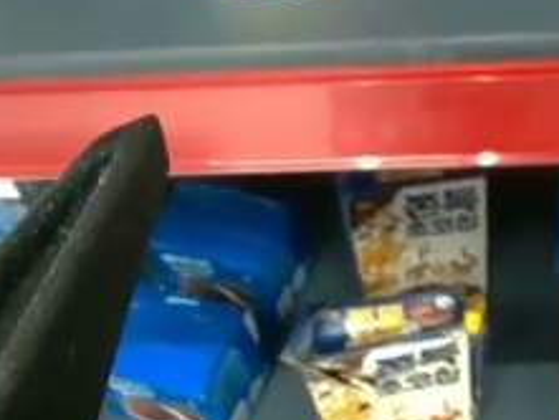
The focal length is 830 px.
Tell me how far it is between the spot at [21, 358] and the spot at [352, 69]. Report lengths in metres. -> 0.244 metres.
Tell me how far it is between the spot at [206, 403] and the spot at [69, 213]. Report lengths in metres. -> 0.558 metres.
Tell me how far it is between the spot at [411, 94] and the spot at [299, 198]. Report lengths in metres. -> 0.491 metres.
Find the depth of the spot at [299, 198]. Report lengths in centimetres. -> 80.3 centimetres.
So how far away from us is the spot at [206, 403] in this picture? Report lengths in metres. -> 0.646 metres.
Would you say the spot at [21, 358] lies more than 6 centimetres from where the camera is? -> Yep.
